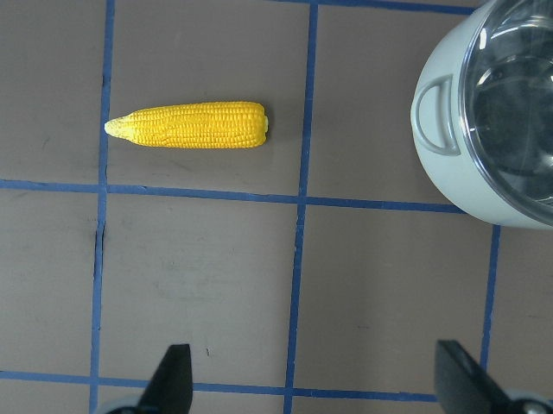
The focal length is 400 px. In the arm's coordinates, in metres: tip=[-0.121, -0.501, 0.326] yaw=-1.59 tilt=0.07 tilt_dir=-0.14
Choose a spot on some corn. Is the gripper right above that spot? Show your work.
Corn: pixel (190, 126)
Going straight down, the gripper lands at: (287, 246)
Gap right in the picture ≈ -0.105 m
Gap up in the picture ≈ 0.137 m
Picture right, in the arm's axes = (cos(yaw), sin(yaw)) = (cos(-1.59), sin(-1.59)) = (-0.019, -1.000)
Picture up, in the arm's axes = (-sin(yaw), cos(yaw)) = (1.000, -0.019)
Move = gap right * picture right + gap up * picture up = -0.105 * (-0.019, -1.000) + 0.137 * (1.000, -0.019) = (0.139, 0.102) m
Goal = tip + move = (-0.121, -0.501) + (0.139, 0.102) = (0.018, -0.399) m
Distance to move = sqrt(0.139^2 + 0.102^2) = 0.172 m
Lined up (within 0.02 m)? 0.172 >= 0.02, so no
